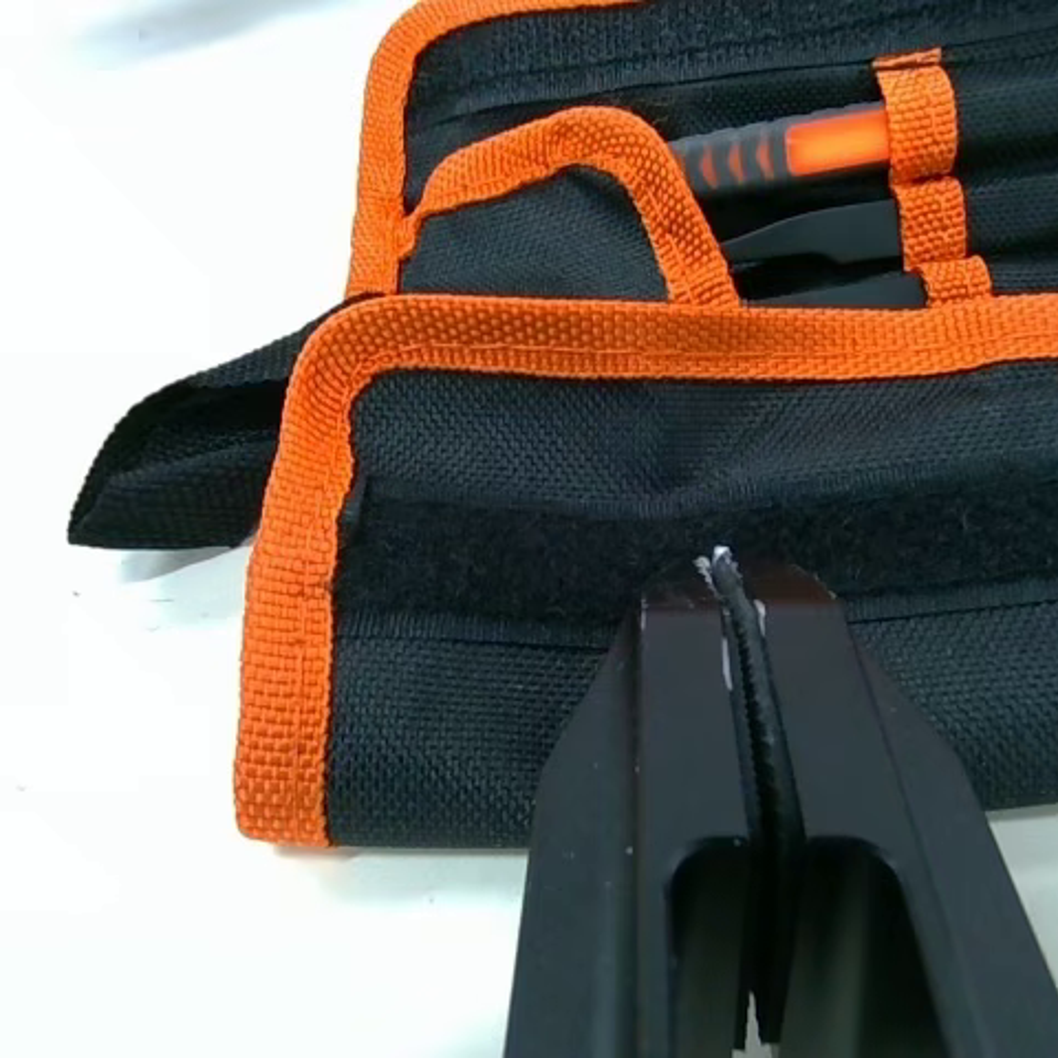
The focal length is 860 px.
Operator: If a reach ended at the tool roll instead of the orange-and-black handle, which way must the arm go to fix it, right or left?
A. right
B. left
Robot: B.
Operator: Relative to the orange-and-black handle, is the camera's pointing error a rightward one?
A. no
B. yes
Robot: A.
